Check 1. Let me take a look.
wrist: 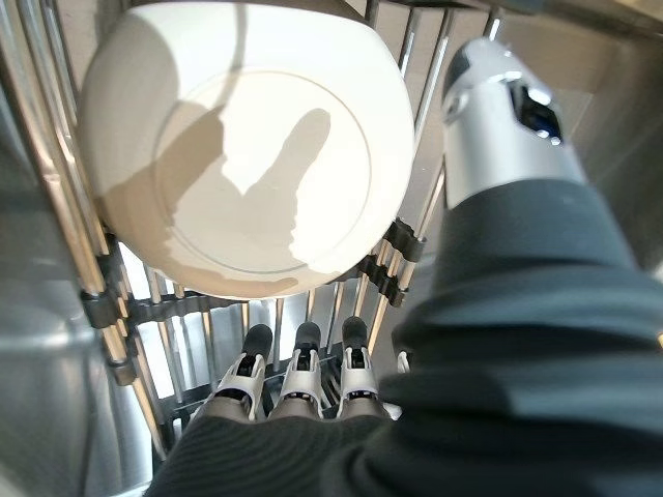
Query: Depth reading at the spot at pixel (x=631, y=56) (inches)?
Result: about 18.0 inches
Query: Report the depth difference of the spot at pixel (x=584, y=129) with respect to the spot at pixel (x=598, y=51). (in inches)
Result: about 2.9 inches
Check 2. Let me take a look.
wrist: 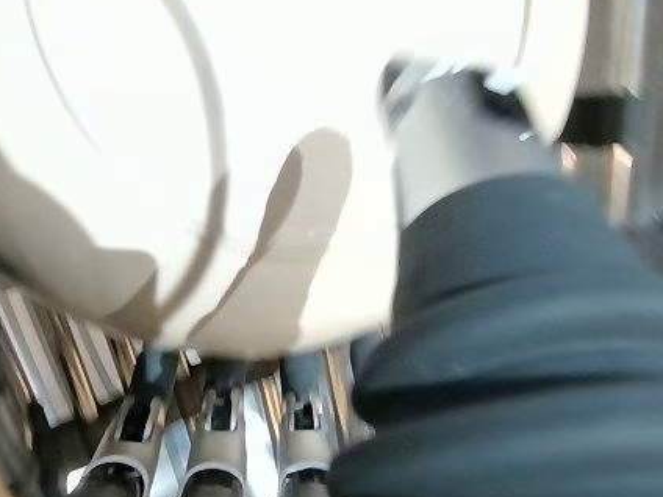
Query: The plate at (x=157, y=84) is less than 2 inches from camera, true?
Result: no
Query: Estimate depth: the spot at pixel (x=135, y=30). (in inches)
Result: about 3.8 inches
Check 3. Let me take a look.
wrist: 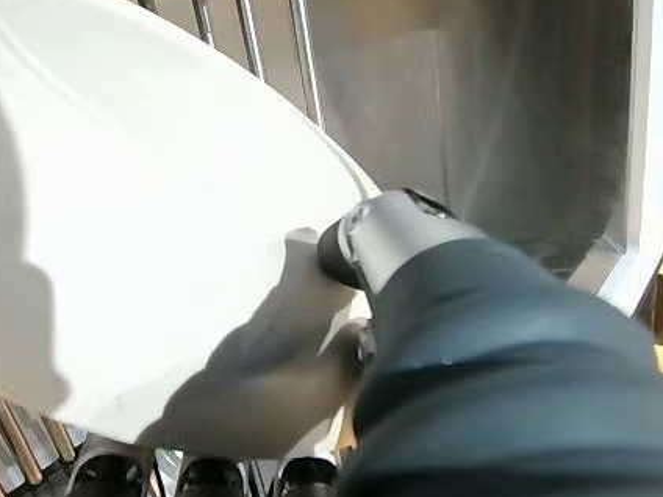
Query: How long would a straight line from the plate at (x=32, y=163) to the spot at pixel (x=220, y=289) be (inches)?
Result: about 1.8 inches
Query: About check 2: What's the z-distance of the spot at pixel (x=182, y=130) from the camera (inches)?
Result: about 3.7 inches
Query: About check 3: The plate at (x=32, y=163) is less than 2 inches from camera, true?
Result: no
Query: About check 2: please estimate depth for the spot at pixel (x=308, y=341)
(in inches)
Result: about 4.9 inches
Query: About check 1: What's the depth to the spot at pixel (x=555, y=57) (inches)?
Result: about 17.2 inches
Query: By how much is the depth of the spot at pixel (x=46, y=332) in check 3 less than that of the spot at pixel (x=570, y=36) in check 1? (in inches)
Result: 13.5 inches
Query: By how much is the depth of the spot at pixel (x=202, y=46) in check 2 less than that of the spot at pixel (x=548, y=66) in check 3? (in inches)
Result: 20.0 inches
